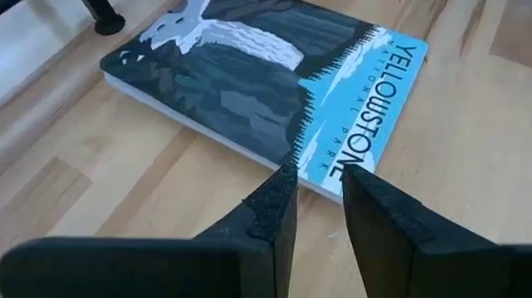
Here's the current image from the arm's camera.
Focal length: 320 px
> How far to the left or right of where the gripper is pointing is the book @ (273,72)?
left: 1.7 cm
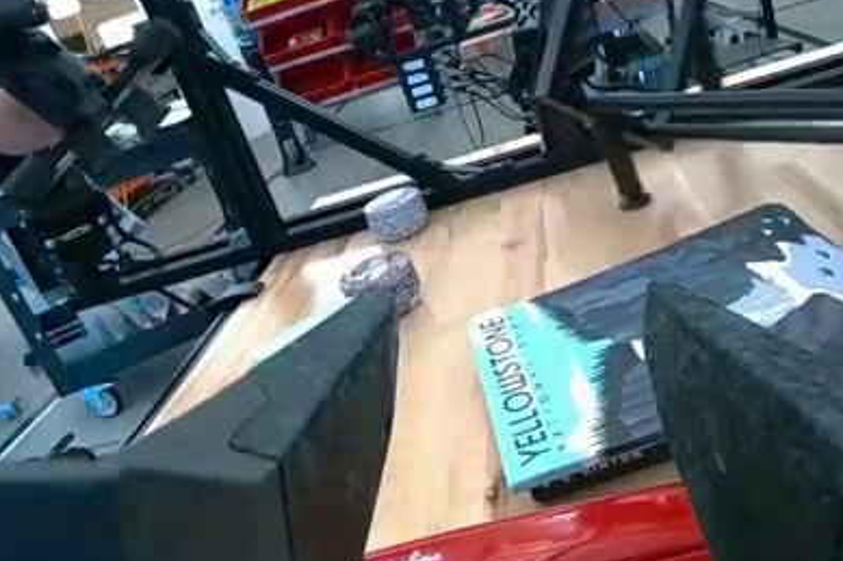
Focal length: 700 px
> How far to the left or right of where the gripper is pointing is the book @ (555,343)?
right: 4.1 cm
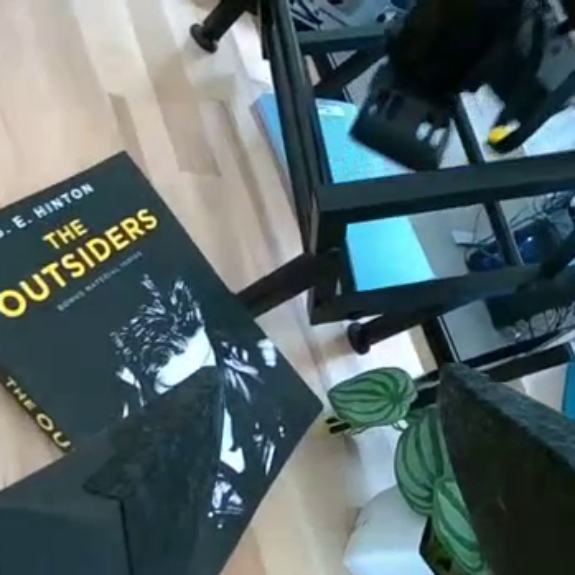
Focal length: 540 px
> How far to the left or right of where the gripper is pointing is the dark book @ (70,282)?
left: 12.4 cm
